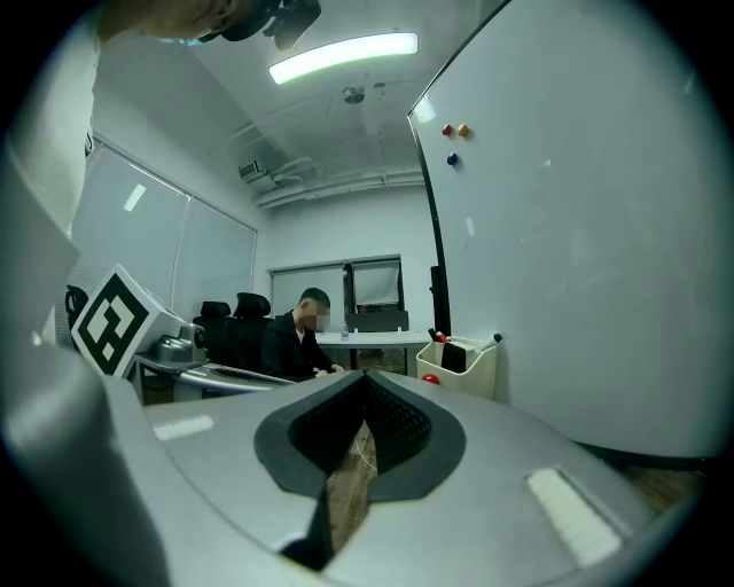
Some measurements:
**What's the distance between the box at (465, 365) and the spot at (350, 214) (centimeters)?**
258.0 cm.

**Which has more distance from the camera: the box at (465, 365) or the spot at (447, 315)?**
The spot at (447, 315).

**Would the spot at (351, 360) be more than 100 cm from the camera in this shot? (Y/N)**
Y.

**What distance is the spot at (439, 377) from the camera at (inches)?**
10.0 in.

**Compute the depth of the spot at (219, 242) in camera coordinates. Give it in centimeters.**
181.1 cm.

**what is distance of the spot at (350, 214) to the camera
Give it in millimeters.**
2463 mm.

